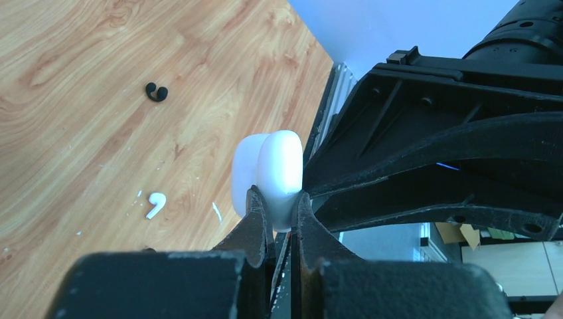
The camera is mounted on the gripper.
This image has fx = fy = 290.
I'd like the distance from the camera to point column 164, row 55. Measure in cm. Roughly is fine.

Maybe 40cm.

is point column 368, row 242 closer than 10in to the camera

no

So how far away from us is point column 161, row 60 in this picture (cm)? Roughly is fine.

The depth is 40cm.

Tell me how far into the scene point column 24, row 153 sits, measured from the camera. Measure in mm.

267mm, roughly.

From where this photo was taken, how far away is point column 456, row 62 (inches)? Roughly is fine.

Close to 6in.

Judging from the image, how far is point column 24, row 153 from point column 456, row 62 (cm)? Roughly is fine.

About 36cm, straight-line.

